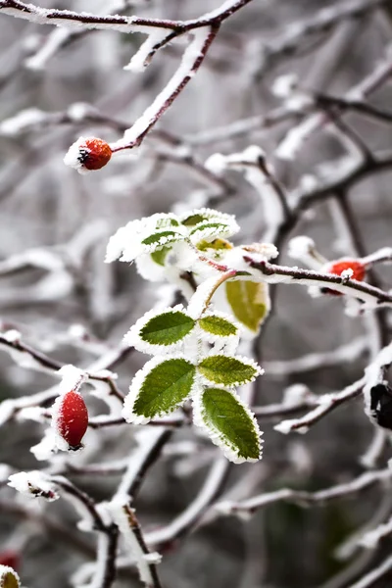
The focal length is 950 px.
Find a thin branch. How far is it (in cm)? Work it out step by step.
Position in the image: (322, 408)
Opposite edges: (280, 432), (366, 381)
Size in pixels = sqrt((366 - 280)^2 + (432 - 381)^2) = 100 px
Physical size: about 3.5 cm
Depth = focal length * physical size / size in pixels = 950 * 3.5 / 100 = 33.2 cm
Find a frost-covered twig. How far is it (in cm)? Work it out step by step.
Position in the image: (170, 88)
Opposite edges: (115, 152), (218, 24)
Size in pixels = sqrt((218 - 115)^2 + (152 - 24)^2) = 164 px
Physical size: about 5.2 cm
Depth = focal length * physical size / size in pixels = 950 * 5.2 / 164 = 30.1 cm
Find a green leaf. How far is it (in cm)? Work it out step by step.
Position in the image: (228, 424)
Opposite edges: (203, 391), (257, 460)
Size in pixels = sqrt((257 - 203)^2 + (460 - 391)^2) = 88 px
Physical size: about 2.6 cm
Depth = focal length * physical size / size in pixels = 950 * 2.6 / 88 = 28.1 cm
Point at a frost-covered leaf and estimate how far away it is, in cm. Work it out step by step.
Position in the image: (144, 237)
Opposite edges: (106, 252), (179, 223)
Size in pixels = sqrt((179 - 106)^2 + (252 - 223)^2) = 79 px
Physical size: about 2.5 cm
Depth = focal length * physical size / size in pixels = 950 * 2.5 / 79 = 30.1 cm
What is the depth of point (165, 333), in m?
0.291
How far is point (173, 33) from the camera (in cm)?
30.9
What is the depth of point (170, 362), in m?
0.290
